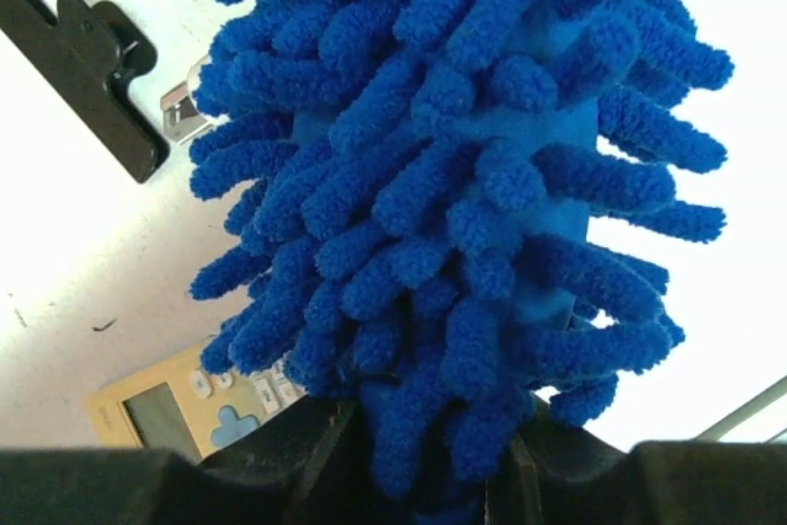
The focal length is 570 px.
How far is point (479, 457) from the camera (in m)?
0.09
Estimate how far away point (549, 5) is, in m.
0.08
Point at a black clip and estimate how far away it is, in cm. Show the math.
Position in the image: (88, 51)
Edges: (59, 92), (134, 25)
Size in the image = sqrt((134 - 59)^2 + (92 - 25)^2) = 101 px
True size: about 4.3 cm
Distance from the camera = focal length * true size / size in the image = 570 * 4.3 / 101 = 24.3 cm
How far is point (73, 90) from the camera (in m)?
0.24
